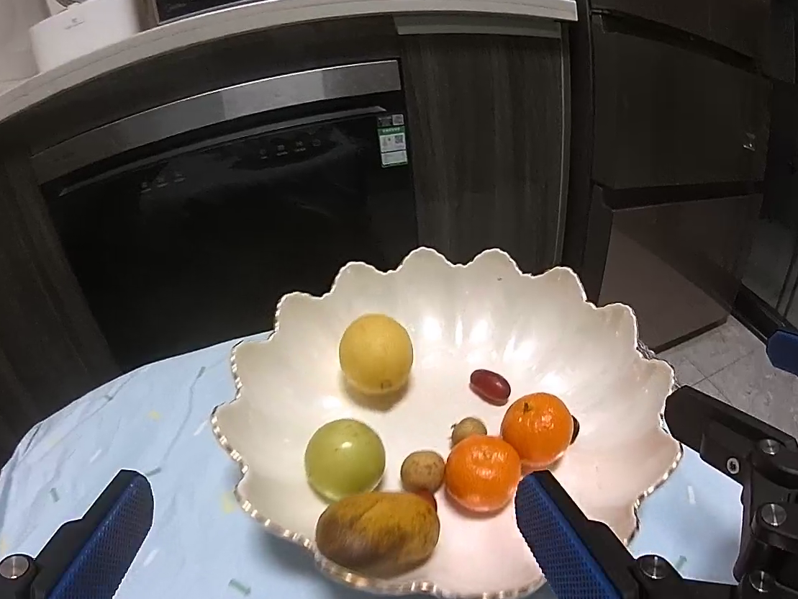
<question>With the camera as the reference point, is the yellow lemon farther or closer than the brown fruit located at (373, 533)?</question>
<answer>farther</answer>
<question>To get the yellow lemon onto the brown fruit located at (373, 533), is the required image direction down or up?</question>
<answer>down</answer>
<question>Toward the white scalloped bowl located at (476, 315) in the image: is the brown fruit located at (373, 533) moved up or down?</question>
<answer>up</answer>
<question>Please say whether the yellow lemon is too wide for gripper fingers that open to 7 cm. Yes or no?</question>
<answer>No</answer>
<question>Would getting the white scalloped bowl located at (476, 315) to the brown fruit located at (373, 533) involve moving it closer to the camera or farther from the camera?</question>
<answer>closer</answer>
